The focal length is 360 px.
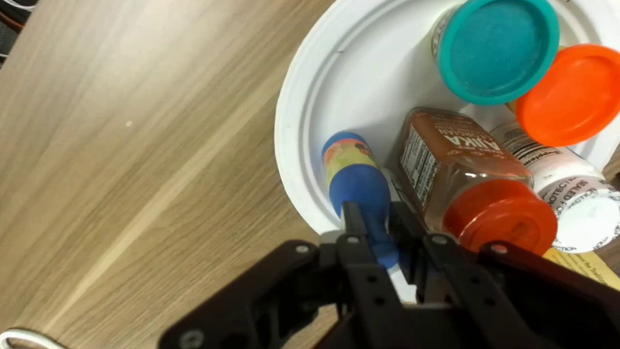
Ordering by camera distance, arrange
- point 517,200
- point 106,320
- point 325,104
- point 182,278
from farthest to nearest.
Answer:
point 106,320 > point 182,278 > point 325,104 > point 517,200

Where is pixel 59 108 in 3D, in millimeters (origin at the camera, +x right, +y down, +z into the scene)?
(-164, -44, 231)

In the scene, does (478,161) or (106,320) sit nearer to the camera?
(478,161)

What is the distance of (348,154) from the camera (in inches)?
8.06

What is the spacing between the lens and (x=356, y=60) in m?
0.21

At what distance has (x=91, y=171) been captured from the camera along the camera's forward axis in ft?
0.84

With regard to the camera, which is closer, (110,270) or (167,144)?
(167,144)

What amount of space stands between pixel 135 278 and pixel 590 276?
36.1cm

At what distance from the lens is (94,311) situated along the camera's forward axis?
0.33m

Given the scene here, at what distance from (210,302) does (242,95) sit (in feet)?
0.52

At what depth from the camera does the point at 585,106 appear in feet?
0.58

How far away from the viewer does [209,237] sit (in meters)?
0.29

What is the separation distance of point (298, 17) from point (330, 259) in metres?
0.15

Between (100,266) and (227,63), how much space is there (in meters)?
0.21

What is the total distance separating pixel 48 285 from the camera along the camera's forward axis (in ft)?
1.02

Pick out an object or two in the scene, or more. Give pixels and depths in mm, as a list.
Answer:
- blue bottle (358, 182): 179 mm
- red cap (503, 215): 144 mm
- orange-lidded pot (571, 94): 174 mm
- white bottle (573, 194): 170 mm
- teal-lidded pot (499, 51): 162 mm

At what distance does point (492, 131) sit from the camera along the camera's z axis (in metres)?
0.23

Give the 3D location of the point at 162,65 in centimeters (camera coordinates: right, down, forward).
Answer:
(-9.2, -6.8, 21.8)
